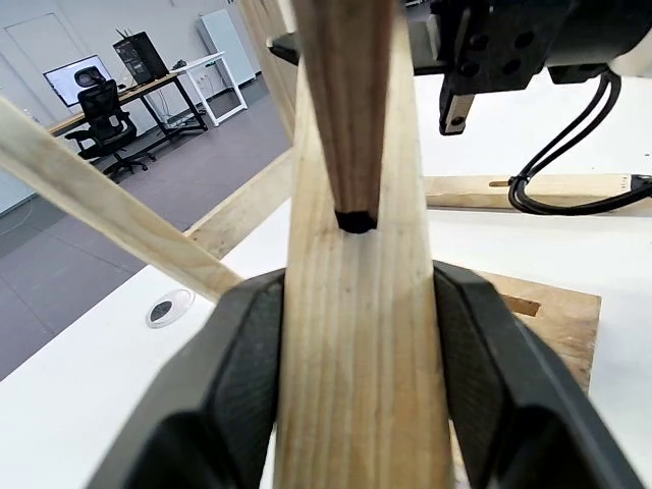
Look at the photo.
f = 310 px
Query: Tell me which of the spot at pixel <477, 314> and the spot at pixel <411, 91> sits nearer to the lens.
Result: the spot at pixel <477, 314>
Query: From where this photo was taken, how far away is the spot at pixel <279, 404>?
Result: 75 mm
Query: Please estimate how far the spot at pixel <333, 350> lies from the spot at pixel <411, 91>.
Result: 91 mm
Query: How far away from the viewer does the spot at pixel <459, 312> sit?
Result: 70 mm
